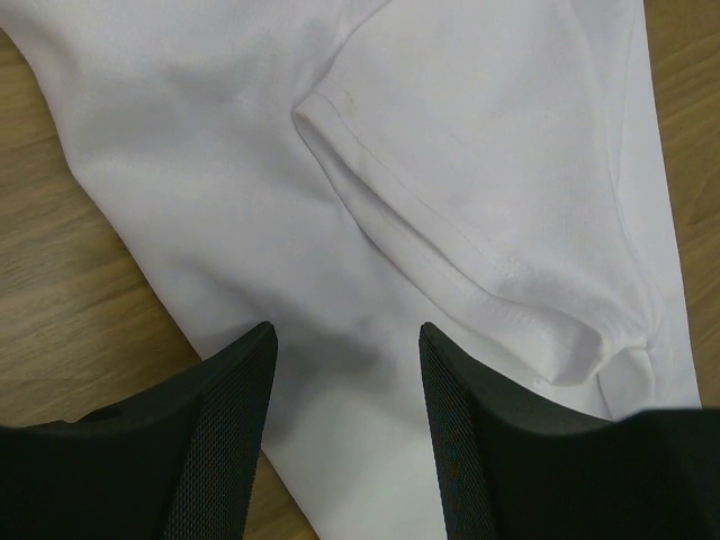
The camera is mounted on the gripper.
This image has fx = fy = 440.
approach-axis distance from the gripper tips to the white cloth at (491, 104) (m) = 0.08
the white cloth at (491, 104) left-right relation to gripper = right
